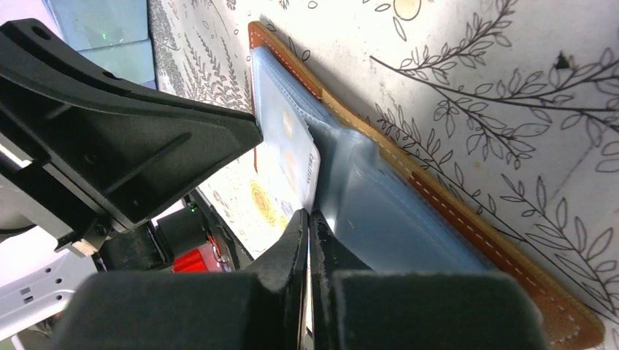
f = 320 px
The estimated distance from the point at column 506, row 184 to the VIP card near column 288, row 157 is 3.2 inches.
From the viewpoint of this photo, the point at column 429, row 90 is 3.4 inches away.
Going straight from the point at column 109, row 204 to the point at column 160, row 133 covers 1.6 inches.
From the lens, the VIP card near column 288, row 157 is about 5.3 inches away.
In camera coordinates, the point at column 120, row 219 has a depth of 6.1 inches.
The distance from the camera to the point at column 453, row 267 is 3.7 inches.
